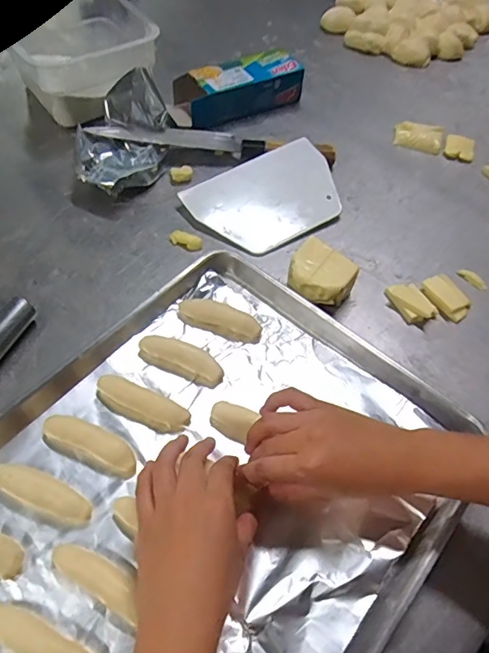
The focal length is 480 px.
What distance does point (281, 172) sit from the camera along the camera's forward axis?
0.607 metres

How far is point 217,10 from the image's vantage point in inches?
35.48

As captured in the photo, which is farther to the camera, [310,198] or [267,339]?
[310,198]

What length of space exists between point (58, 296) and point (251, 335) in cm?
20.8

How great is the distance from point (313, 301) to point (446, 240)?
0.704 feet

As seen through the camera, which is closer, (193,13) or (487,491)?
(487,491)

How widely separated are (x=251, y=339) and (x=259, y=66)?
436mm

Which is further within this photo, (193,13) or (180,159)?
(193,13)

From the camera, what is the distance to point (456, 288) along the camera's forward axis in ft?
1.726

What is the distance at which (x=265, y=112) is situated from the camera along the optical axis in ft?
2.321

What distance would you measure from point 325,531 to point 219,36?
820mm

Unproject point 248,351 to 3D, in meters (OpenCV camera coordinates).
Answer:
(0.004, 0.024, 0.471)

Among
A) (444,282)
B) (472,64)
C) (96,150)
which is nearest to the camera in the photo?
(444,282)

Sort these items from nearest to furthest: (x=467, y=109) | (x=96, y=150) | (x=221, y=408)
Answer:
(x=221, y=408)
(x=96, y=150)
(x=467, y=109)

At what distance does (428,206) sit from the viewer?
61.6 centimetres

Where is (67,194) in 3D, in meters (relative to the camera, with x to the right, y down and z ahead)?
(-0.217, -0.161, 0.591)

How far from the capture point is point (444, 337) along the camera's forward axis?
1.643ft

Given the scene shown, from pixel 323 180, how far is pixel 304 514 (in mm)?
398

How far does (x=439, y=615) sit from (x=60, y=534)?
29.4 centimetres

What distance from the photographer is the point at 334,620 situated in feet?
1.144

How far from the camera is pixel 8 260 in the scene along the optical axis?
528 millimetres

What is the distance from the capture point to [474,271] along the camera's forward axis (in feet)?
1.818

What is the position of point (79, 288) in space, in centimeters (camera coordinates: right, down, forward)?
(-17.5, -4.1, 51.3)
